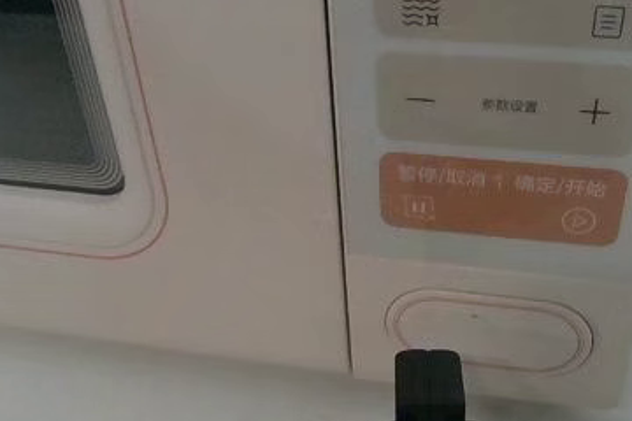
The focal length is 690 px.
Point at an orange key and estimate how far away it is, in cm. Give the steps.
Pixel: (499, 199)
Endpoints: (379, 189), (624, 209)
Size in pixels = √((624 − 379)² + (209 − 189)²) = 246 px
Actual size ≈ 6.0 cm
Depth = focal length × actual size ÷ size in pixels = 690 × 6.0 ÷ 246 = 16.8 cm
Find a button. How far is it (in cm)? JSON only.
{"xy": [490, 334], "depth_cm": 19.4}
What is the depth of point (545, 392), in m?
0.204
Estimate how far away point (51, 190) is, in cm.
20.2
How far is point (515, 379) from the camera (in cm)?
20.3
